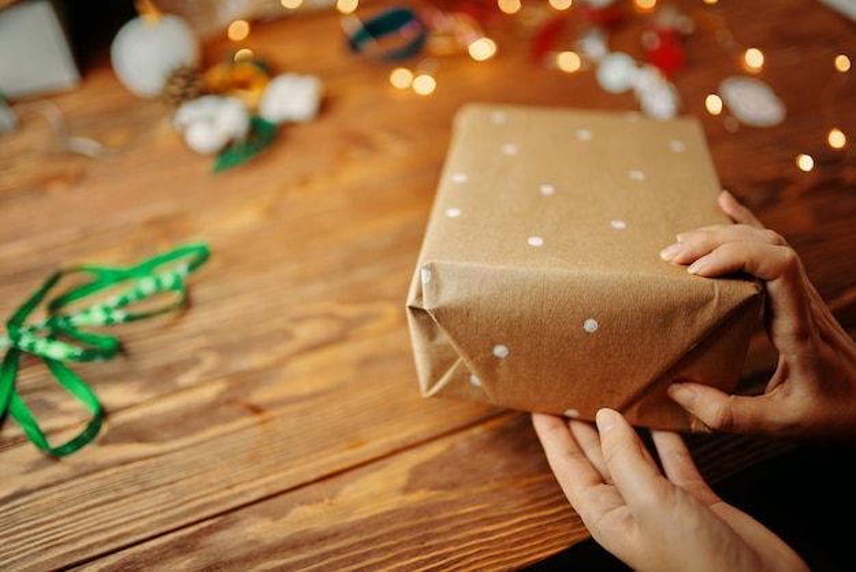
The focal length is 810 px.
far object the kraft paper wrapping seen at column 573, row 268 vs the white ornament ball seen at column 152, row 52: white ornament ball
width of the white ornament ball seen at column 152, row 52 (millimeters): 69
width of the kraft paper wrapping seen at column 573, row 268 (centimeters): 18.1
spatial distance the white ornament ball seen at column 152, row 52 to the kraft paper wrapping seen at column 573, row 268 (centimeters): 40.7
